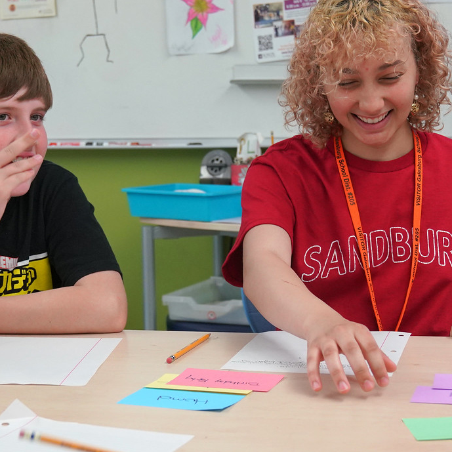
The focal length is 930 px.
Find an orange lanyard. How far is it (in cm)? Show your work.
Location: (361, 228)
Edges: (339, 138), (397, 328)
Apparent size = sqrt((397 - 339)^2 + (328 - 138)^2) = 199 px
True size ≈ 30.8 cm
Depth = focal length * true size / apparent size = 930 * 30.8 / 199 = 143.9 cm
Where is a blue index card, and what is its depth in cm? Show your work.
Location: (180, 399)
Edges: (117, 401), (241, 399)
Apparent size = sqrt((241 - 117)^2 + (401 - 399)^2) = 124 px
True size ≈ 13.0 cm
Depth = focal length * true size / apparent size = 930 * 13.0 / 124 = 97.5 cm
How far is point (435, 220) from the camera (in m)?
1.447
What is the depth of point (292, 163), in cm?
146.0
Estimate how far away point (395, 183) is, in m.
1.452
